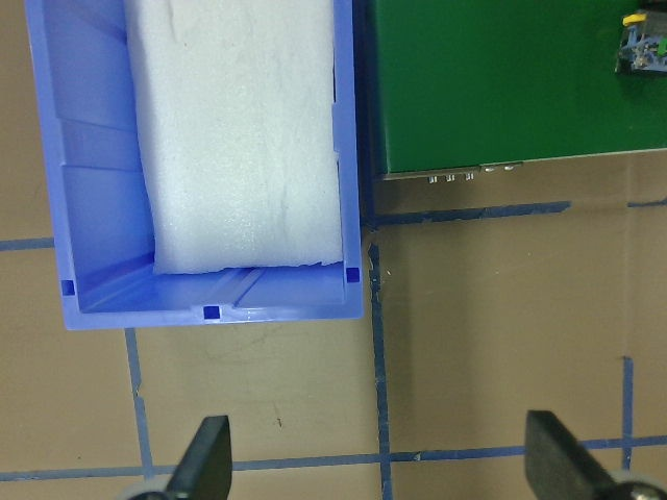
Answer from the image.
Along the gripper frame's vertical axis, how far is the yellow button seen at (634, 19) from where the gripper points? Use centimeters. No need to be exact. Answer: up 21 centimeters
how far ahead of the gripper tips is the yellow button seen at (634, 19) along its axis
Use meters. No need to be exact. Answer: 0.22 meters
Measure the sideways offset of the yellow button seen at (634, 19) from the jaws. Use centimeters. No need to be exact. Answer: right 20 centimeters
